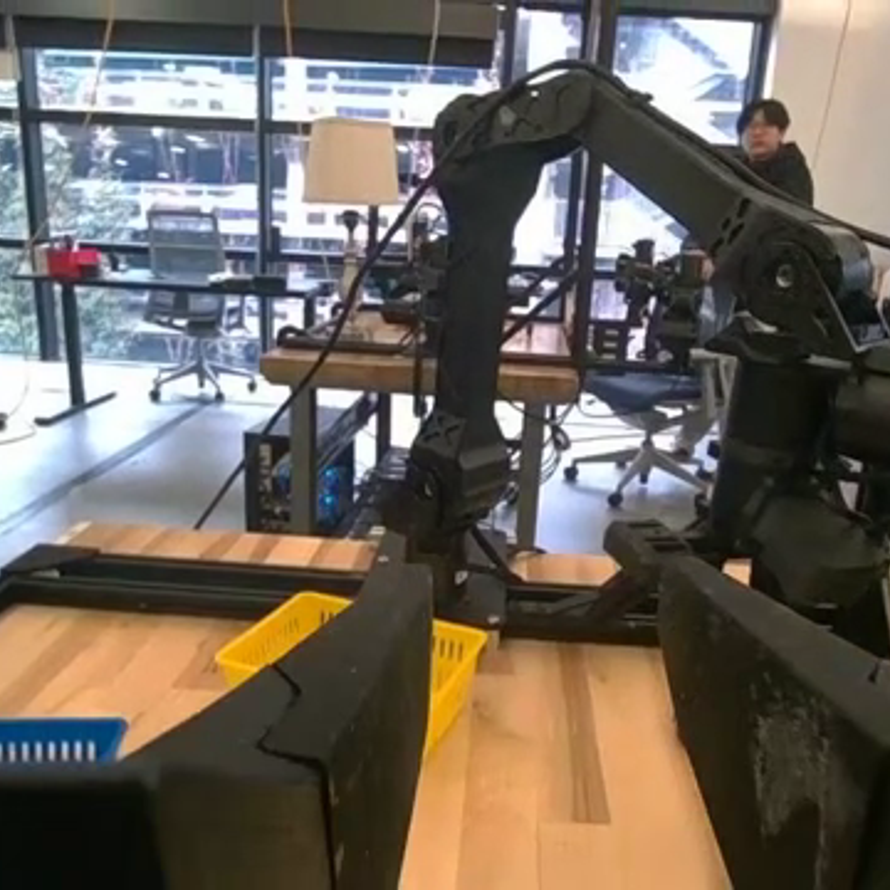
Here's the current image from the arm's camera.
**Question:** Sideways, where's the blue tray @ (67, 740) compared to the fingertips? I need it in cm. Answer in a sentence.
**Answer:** Lining my fingers up with the blue tray @ (67, 740) takes a sideways move of 24 centimetres left.

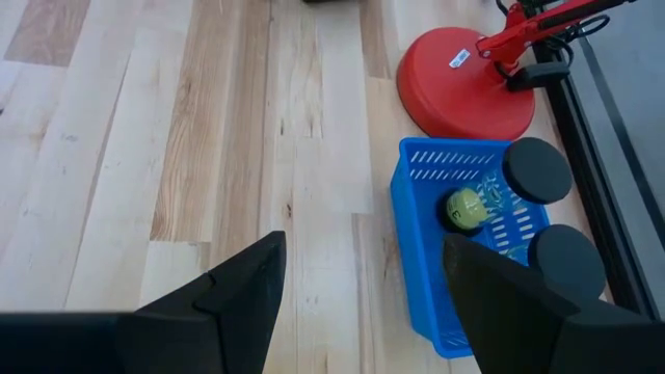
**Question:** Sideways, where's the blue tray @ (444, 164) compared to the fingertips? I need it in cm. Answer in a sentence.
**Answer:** Lining my fingers up with the blue tray @ (444, 164) takes a sideways move of 8 centimetres right.

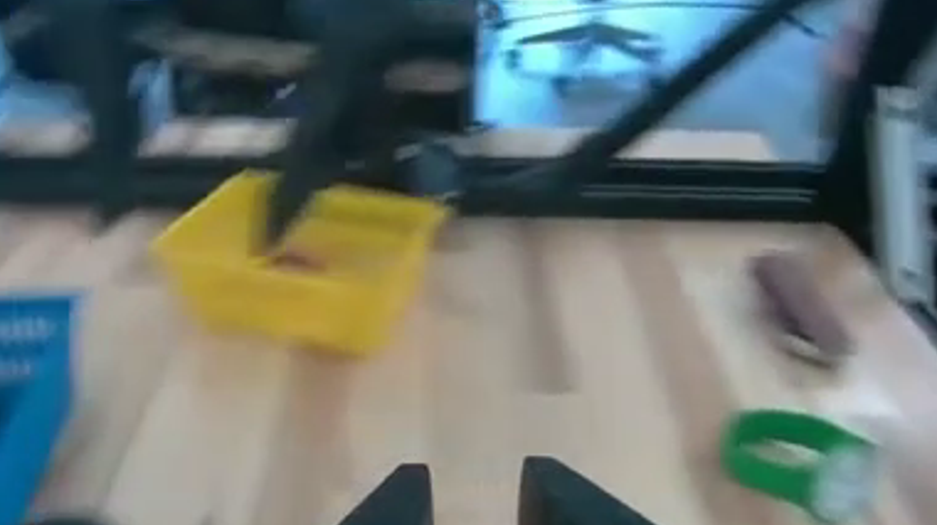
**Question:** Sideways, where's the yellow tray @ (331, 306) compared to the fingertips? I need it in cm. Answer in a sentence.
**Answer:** Lining my fingers up with the yellow tray @ (331, 306) takes a sideways move of 6 centimetres left.

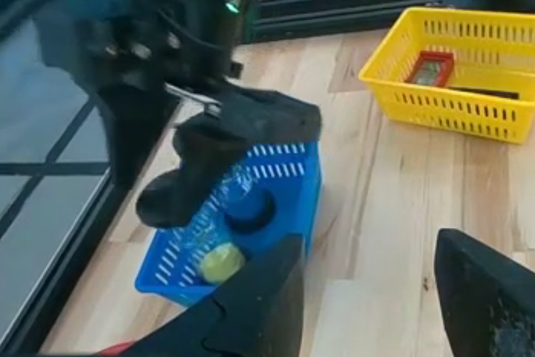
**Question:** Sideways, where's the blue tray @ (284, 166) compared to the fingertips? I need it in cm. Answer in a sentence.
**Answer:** Lining my fingers up with the blue tray @ (284, 166) takes a sideways move of 5 centimetres left.

